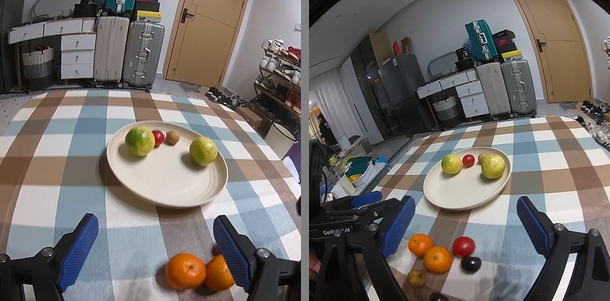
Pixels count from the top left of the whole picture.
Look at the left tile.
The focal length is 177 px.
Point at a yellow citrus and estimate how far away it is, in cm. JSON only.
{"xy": [202, 150], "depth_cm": 27.9}
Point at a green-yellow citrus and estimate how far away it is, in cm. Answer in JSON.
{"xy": [140, 140], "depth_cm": 26.4}
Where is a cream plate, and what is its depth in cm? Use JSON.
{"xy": [175, 191], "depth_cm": 25.8}
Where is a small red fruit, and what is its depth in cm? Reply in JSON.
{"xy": [158, 137], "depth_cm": 31.1}
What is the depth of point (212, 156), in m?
0.28
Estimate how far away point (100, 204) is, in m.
0.22
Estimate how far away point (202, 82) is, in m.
2.49
